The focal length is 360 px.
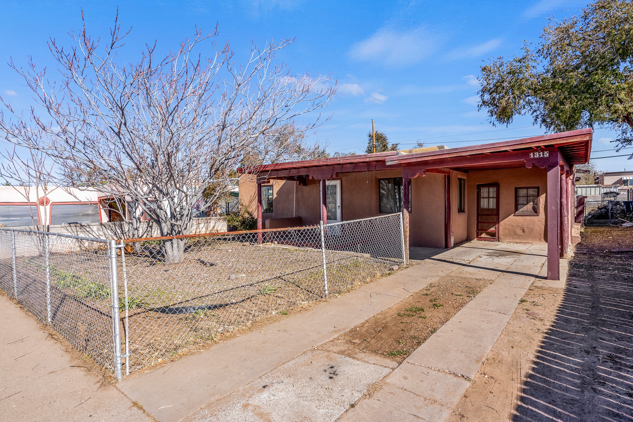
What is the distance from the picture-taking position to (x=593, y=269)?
756cm

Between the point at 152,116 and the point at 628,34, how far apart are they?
17.0 meters

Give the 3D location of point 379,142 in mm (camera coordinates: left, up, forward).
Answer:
(-5515, 6031, 31277)

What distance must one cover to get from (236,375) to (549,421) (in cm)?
249

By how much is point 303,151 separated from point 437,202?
351 inches

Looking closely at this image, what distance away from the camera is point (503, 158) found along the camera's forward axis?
7.16 m

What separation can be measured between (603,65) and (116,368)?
61.3 ft

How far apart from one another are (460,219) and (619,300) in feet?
21.3

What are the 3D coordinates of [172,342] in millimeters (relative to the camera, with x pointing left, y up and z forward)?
(1609, -1474, 4009)

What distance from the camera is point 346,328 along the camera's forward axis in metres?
4.42

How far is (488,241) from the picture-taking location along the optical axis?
1187cm

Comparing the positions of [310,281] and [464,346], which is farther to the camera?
[310,281]

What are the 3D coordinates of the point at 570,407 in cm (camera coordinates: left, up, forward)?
(-192, -149, 270)

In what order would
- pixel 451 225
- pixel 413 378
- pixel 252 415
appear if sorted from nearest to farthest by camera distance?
pixel 252 415 → pixel 413 378 → pixel 451 225

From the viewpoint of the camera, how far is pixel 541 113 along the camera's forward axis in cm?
1744

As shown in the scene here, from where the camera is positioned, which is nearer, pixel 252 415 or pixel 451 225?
pixel 252 415

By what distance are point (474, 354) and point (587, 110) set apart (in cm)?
1601

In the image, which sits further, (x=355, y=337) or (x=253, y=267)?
(x=253, y=267)

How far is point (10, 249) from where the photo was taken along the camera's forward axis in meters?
8.30

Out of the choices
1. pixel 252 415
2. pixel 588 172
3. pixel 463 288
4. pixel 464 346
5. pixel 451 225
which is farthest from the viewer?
pixel 588 172

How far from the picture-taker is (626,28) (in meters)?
13.5

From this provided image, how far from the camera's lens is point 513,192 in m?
11.2

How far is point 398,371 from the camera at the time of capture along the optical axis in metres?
3.27
